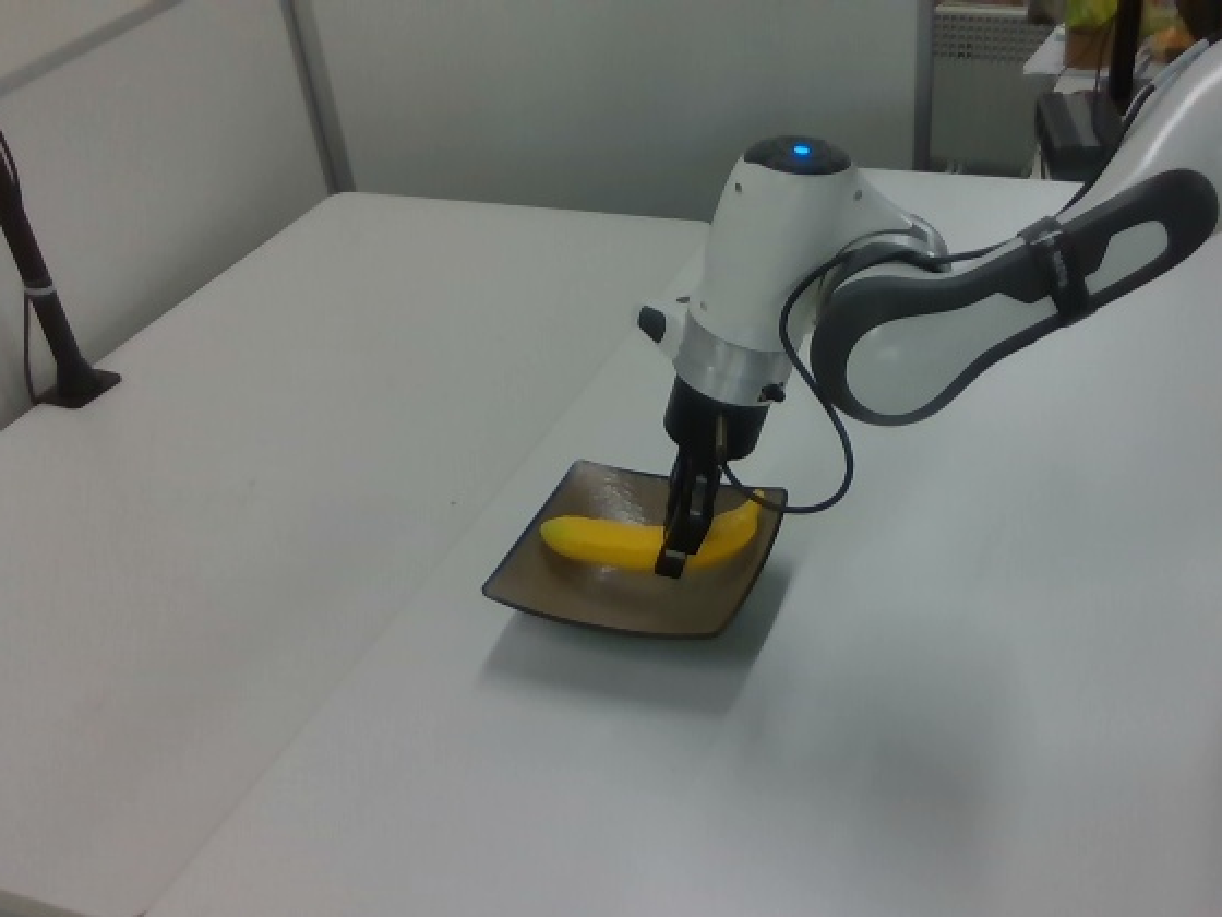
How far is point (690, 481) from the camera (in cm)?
100.1
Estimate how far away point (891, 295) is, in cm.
82.8
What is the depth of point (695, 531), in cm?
100.5
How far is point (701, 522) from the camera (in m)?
0.99
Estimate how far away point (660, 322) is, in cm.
98.1
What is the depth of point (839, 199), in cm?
87.8
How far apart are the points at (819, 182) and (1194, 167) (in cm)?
22.9
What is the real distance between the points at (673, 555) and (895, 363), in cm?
29.8
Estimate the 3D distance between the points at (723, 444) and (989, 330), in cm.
23.4
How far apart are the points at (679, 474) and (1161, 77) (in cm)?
43.2
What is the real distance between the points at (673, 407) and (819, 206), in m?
0.20
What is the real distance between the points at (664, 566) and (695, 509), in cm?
9.1
